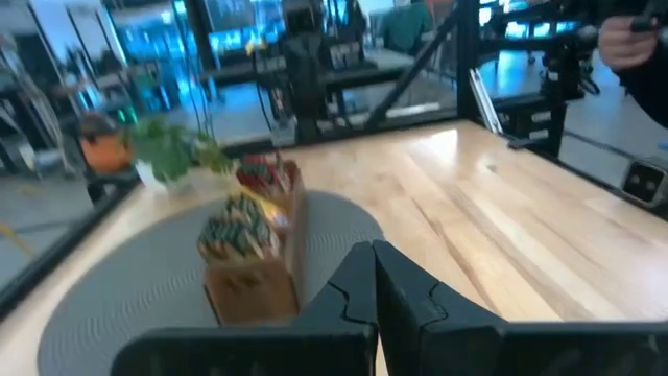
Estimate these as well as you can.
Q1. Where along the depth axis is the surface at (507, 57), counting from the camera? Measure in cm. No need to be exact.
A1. 85cm

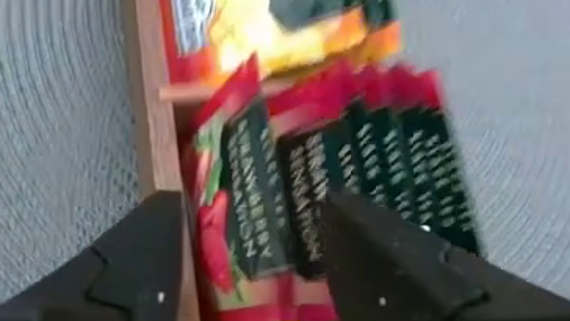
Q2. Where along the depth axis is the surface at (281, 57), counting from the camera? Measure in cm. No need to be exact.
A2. 17cm

